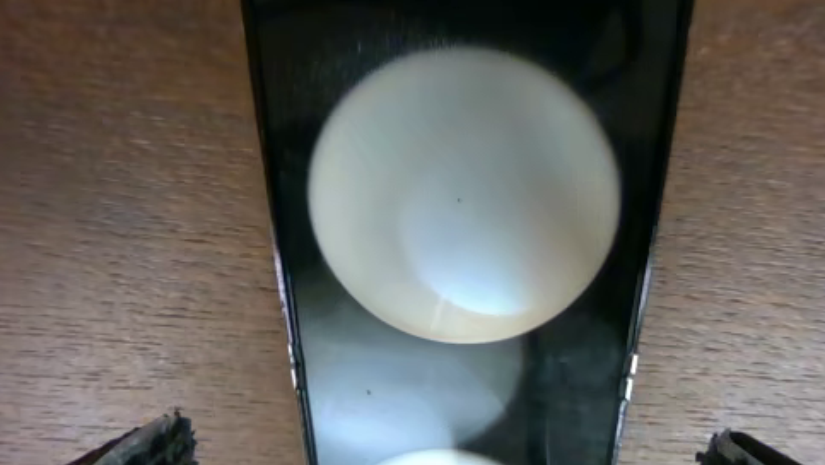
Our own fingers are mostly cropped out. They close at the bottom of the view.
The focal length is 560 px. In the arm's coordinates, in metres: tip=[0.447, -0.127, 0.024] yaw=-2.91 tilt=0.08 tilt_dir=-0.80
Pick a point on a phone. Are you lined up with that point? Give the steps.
Phone: pixel (429, 412)
Where the gripper would land: (459, 377)
Error right in the picture ≈ -0.006 m
Error up in the picture ≈ -0.010 m
Picture right, in the arm's axes = (cos(yaw), sin(yaw)) = (cos(-2.91), sin(-2.91)) = (-0.973, -0.230)
Picture up, in the arm's axes = (-sin(yaw), cos(yaw)) = (0.230, -0.973)
Move = error right · picture right + error up · picture up = -0.006 · (-0.973, -0.230) + (-0.010) · (0.230, -0.973) = (0.004, 0.011) m
Goal = tip + move = (0.447, -0.127) + (0.004, 0.011) = (0.451, -0.116) m
Length of the move = √(0.004² + 0.011²) = 0.012 m
Lined up (within 0.02 m)? 0.012 < 0.02, so yes
